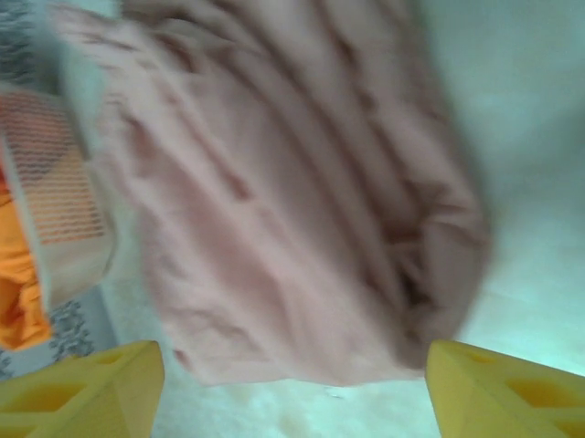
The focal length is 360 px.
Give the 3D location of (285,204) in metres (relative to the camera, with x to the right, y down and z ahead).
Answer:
(-0.003, -0.007, 0.146)

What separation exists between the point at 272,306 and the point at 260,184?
8.3cm

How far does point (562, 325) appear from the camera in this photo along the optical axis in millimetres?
121

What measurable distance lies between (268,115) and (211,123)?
2.5cm

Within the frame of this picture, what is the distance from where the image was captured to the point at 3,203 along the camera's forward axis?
46.0 cm

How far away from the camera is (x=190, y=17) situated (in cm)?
18.4

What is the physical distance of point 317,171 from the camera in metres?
0.152

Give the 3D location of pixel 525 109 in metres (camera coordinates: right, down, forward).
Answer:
(0.076, -0.037, 0.116)

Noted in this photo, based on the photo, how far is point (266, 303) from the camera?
20.5 cm

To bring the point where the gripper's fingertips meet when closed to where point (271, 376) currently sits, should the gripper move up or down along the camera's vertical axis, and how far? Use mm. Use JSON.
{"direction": "down", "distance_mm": 67}

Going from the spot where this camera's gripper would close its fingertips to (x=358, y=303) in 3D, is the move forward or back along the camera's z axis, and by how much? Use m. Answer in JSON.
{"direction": "forward", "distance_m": 0.048}

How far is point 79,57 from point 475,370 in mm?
582

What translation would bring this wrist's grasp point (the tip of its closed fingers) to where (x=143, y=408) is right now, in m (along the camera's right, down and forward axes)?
(-0.035, 0.008, -0.011)

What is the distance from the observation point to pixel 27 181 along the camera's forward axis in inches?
18.58

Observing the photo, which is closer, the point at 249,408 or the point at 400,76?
the point at 400,76

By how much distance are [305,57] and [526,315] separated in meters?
0.137

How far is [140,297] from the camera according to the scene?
0.513 meters

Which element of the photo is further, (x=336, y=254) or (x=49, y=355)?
(x=49, y=355)

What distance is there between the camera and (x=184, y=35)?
16.8 cm

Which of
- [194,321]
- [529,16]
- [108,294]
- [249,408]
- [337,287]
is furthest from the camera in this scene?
[108,294]

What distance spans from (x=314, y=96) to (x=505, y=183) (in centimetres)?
8.5

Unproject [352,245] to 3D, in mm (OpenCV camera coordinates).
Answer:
(24, 9, 146)

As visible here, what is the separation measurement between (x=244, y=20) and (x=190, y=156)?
0.071m

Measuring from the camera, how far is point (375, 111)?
15.5 centimetres

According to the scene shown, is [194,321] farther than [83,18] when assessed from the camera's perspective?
Yes

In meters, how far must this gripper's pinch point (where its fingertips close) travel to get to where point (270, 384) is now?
0.210

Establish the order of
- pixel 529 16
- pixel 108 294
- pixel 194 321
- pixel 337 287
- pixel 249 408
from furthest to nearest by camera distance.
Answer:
pixel 108 294 → pixel 249 408 → pixel 194 321 → pixel 337 287 → pixel 529 16
